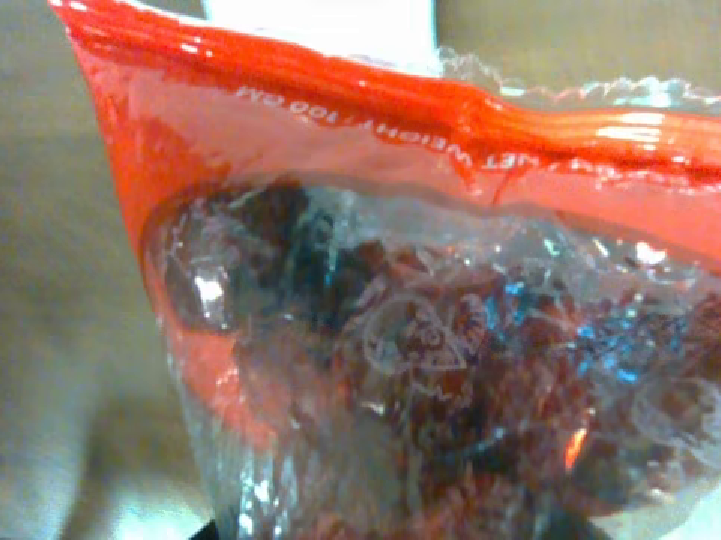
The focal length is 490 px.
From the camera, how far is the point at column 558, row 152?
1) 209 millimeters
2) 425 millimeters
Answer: 1) 209 millimeters
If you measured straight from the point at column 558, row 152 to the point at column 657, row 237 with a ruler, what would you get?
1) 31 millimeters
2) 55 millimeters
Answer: 2) 55 millimeters
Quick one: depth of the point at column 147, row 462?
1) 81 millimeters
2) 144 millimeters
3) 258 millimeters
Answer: 3) 258 millimeters
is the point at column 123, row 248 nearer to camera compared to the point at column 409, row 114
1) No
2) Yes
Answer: 1) No
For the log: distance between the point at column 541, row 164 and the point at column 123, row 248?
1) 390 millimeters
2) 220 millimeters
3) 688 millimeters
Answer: 2) 220 millimeters
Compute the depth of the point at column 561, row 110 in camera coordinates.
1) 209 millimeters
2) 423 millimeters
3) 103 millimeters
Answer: 1) 209 millimeters
